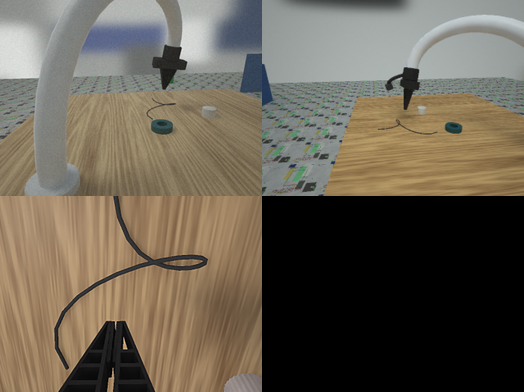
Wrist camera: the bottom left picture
need to line the fingers up with the cap at pixel <249, 390>, which way, left or right? right
How far should the end effector advance along its axis to be level with the cap at pixel <249, 390>, in cm? approximately 2.7 centimeters
